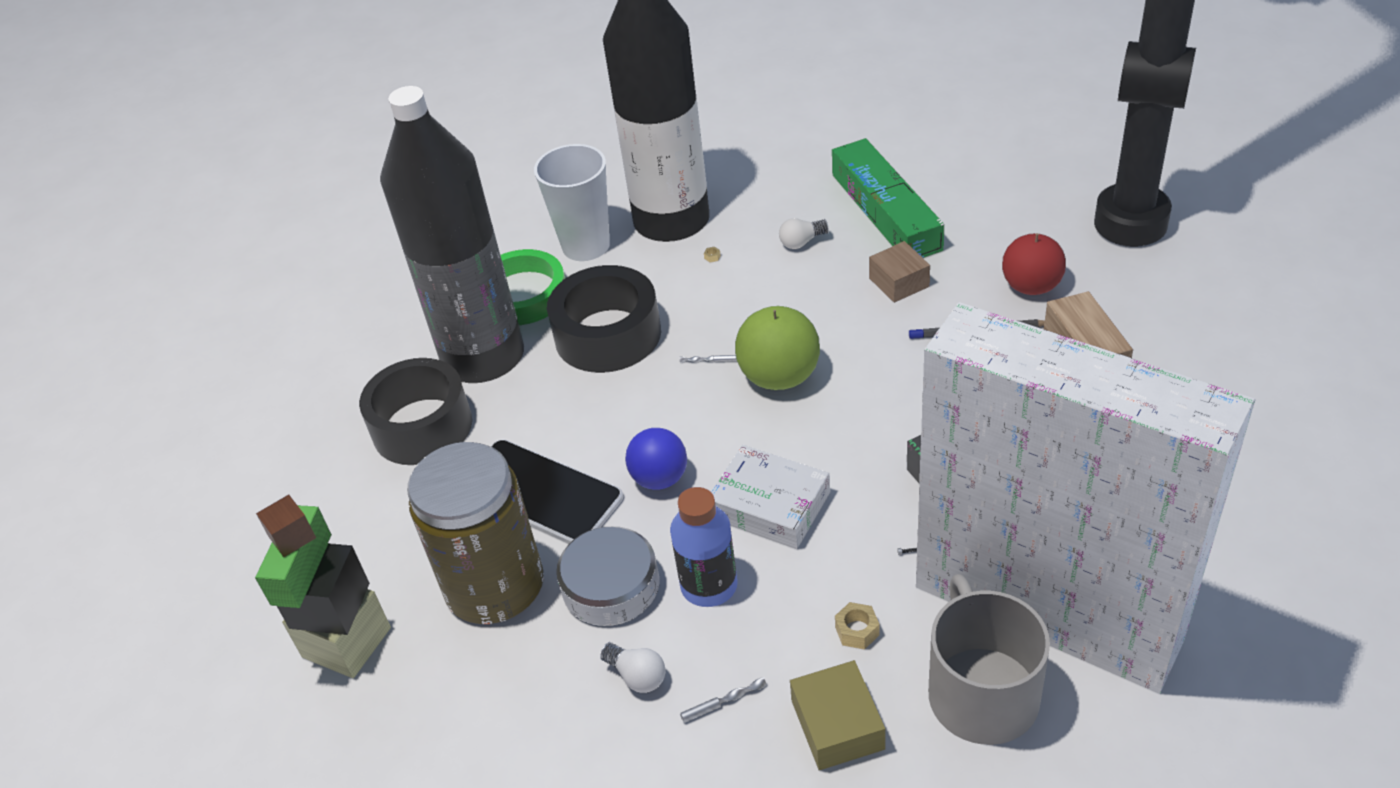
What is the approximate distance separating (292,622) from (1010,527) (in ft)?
1.880

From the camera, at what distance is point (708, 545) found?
1.053 metres

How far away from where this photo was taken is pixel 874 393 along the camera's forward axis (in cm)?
126.4

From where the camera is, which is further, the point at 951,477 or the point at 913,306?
the point at 913,306

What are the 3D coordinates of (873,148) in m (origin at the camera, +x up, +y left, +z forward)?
(0.277, -0.196, 1.478)

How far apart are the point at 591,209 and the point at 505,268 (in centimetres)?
12.0

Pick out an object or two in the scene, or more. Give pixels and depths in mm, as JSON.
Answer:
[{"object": "mug", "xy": [987, 655], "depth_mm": 1045}, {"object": "can", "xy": [608, 575], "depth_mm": 1098}]

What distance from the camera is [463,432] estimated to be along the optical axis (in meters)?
1.267

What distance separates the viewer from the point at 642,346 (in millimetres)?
1317

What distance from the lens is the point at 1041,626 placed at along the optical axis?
0.972 m

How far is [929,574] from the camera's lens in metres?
1.078

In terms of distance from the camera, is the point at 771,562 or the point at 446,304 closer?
the point at 771,562

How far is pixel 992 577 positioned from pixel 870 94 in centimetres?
78.4

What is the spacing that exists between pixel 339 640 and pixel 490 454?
0.635 ft

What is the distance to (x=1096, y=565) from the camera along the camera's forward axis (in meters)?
0.952

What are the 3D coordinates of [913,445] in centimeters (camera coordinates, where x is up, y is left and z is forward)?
(-4.6, -18.9, 115.9)

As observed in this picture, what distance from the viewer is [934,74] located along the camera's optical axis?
1.640 meters

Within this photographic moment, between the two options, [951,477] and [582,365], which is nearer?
[951,477]
